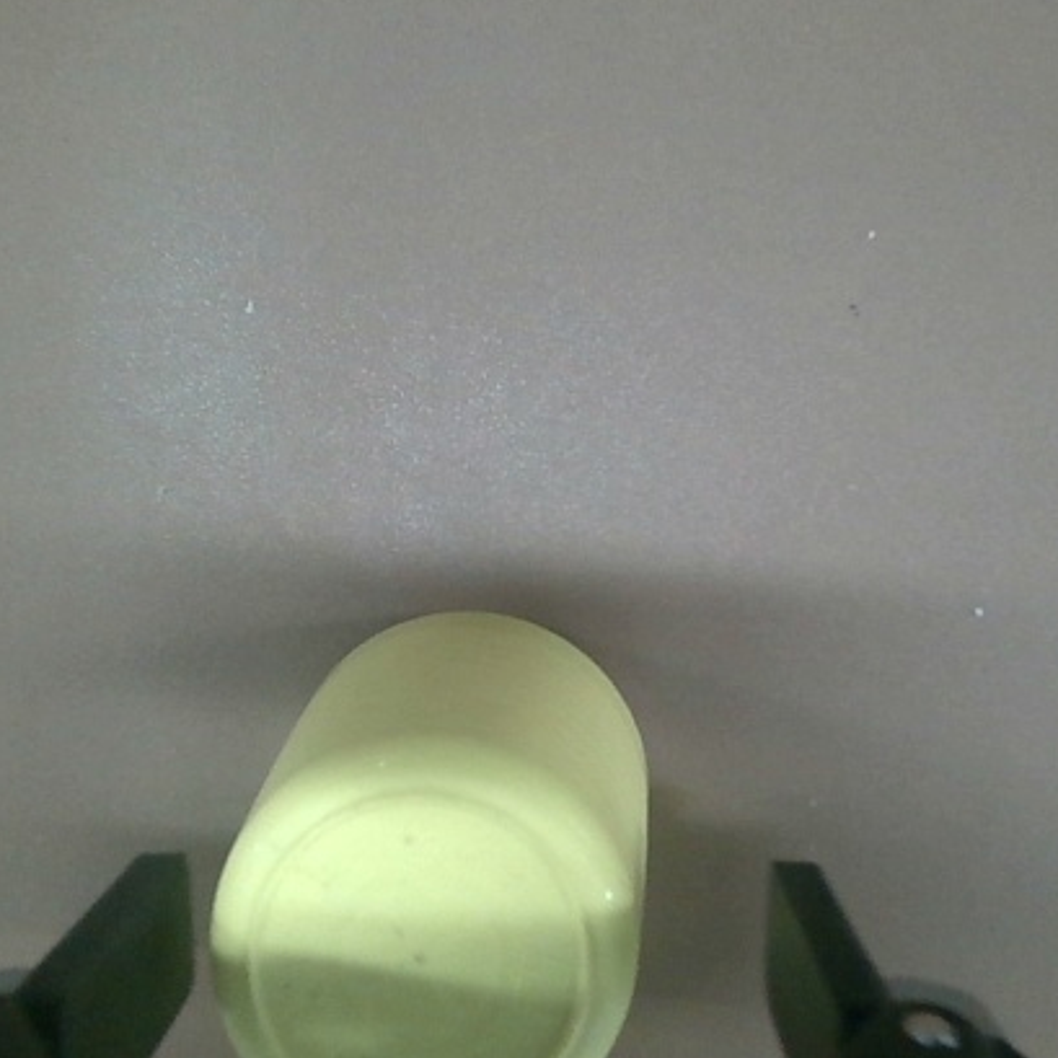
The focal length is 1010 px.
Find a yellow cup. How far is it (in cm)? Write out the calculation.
Pixel: (425, 940)
Edges: (223, 876), (642, 876)
Span in pixels = 642 − 223 = 419 px
Physical span ≈ 5.5 cm
Depth = focal length × physical span ÷ span in pixels = 1010 × 5.5 ÷ 419 = 13.3 cm
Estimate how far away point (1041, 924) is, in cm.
21.0
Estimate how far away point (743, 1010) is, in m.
0.21
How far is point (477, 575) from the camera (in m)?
0.21
